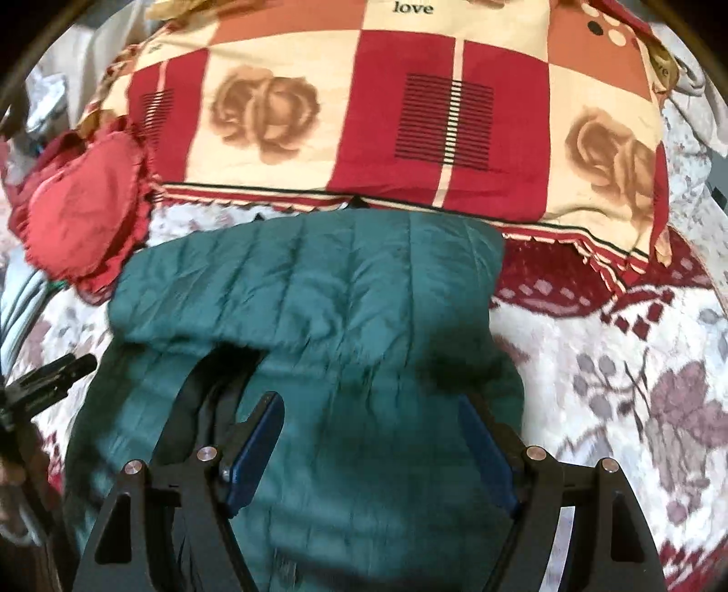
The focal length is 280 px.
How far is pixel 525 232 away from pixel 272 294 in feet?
1.017

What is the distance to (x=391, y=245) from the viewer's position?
0.715 ft

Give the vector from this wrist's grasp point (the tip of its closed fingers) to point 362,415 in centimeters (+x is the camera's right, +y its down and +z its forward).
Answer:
(-0.3, 2.2, 4.4)

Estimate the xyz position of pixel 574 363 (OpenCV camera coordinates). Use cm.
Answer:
(19.5, 3.7, 21.0)

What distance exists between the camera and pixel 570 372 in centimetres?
20.3

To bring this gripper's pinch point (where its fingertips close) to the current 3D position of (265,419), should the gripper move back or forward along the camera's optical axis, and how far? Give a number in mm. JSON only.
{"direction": "back", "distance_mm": 42}

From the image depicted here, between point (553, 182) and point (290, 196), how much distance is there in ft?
1.140

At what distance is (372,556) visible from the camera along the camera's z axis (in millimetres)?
116

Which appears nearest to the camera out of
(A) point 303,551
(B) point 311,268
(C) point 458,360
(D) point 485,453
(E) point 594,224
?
(D) point 485,453

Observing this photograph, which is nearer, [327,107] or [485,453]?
[485,453]

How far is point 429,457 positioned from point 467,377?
61 millimetres

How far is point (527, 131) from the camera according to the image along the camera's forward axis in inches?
10.00

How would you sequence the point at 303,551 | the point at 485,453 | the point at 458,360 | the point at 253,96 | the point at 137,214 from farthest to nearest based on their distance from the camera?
the point at 137,214 → the point at 253,96 → the point at 458,360 → the point at 303,551 → the point at 485,453

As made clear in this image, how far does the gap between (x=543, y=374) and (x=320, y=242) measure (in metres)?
0.223

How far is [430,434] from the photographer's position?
0.160m

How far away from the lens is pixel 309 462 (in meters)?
0.155

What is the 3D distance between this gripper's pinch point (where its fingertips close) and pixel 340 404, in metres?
0.056

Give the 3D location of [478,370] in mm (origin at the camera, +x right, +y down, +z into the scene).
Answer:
(76, 32, 180)

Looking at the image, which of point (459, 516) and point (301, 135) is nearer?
point (459, 516)

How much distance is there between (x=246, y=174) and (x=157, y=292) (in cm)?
22.1

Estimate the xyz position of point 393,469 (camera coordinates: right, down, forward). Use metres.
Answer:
(0.016, 0.085, 0.149)

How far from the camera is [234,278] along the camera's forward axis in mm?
211

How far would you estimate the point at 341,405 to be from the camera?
0.179 m

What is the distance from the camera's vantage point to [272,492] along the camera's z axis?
143mm

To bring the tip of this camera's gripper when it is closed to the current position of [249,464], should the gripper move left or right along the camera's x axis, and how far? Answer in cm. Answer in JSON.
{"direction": "left", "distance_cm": 3.5}

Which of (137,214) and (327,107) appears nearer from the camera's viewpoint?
(327,107)

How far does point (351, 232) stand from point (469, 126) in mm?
223
